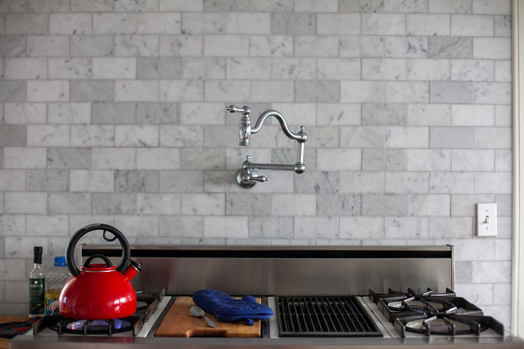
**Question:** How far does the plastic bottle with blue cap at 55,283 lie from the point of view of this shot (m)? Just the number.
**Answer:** 1.890

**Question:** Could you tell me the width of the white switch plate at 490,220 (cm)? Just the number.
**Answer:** 6.7

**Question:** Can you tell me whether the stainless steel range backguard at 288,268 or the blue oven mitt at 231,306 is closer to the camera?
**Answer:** blue oven mitt

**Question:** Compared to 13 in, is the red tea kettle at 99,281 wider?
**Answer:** No.

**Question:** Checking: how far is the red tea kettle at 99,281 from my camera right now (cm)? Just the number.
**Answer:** 151.3

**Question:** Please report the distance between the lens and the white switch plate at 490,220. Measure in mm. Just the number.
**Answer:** 1920

